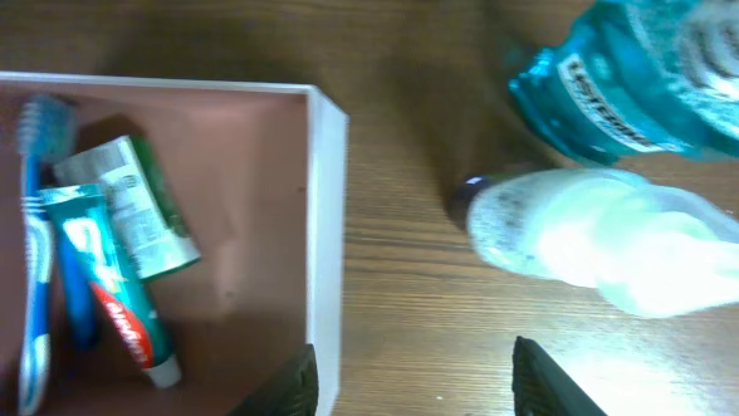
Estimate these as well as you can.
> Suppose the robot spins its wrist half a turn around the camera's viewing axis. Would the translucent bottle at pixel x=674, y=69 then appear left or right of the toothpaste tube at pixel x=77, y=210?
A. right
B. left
B. left
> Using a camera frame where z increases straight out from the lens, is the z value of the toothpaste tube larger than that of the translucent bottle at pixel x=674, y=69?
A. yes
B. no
A. yes
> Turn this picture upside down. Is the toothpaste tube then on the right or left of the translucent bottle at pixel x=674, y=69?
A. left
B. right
B. right
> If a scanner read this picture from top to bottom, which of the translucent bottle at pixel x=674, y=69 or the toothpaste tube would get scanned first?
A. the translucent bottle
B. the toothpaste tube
A. the translucent bottle
